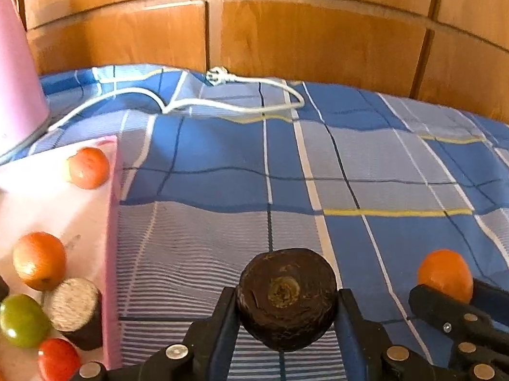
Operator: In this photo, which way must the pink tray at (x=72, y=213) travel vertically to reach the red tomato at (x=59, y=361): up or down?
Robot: Down.
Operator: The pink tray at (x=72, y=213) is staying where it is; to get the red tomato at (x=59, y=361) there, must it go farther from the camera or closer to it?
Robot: Farther.
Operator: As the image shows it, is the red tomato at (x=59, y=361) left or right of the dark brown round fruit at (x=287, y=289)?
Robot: Left.
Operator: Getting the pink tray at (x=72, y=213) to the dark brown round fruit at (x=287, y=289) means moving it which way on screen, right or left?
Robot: Right.
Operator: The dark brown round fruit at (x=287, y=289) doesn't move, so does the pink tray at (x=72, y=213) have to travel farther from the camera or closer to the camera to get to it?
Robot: Closer.
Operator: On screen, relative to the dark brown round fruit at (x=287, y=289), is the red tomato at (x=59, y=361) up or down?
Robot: Down.
